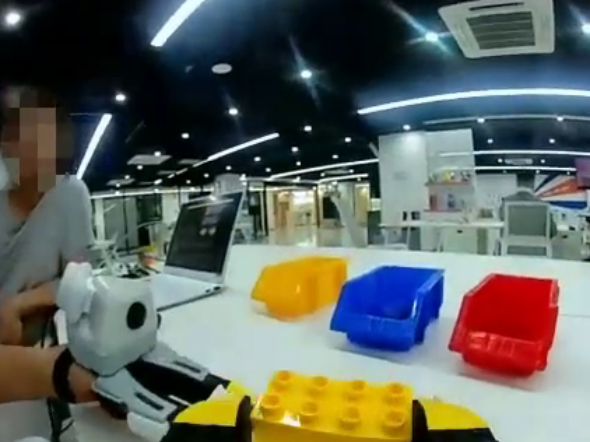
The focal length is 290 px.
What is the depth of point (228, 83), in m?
3.024
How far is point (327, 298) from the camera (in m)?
0.555
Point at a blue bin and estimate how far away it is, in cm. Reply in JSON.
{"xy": [390, 305], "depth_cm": 48.6}
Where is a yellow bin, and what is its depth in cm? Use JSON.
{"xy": [299, 284], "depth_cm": 49.6}
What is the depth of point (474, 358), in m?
0.288
